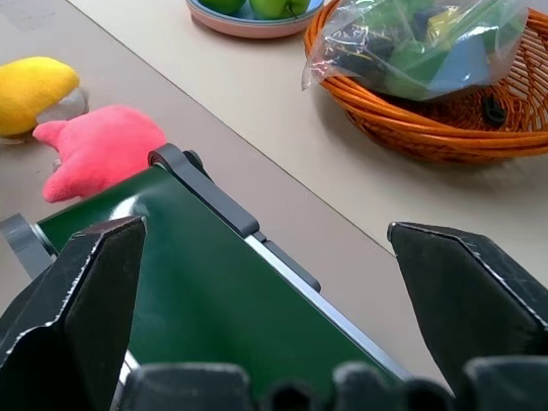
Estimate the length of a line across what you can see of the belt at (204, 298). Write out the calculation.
True size ~ 9.3 cm
Endpoints: (139, 362), (266, 239)
Size in the image = sqrt((266 - 139)**2 + (362 - 239)**2) = 177 px
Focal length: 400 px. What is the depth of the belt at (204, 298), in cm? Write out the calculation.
Depth = focal length * true size / size in the image = 400 * 9.3 / 177 = 21.0 cm
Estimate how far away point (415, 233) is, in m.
0.09
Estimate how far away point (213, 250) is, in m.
0.22
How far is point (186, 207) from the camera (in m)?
0.24
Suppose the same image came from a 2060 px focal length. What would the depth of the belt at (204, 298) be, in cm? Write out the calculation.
Depth = focal length * true size / size in the image = 2060 * 9.3 / 177 = 108.2 cm
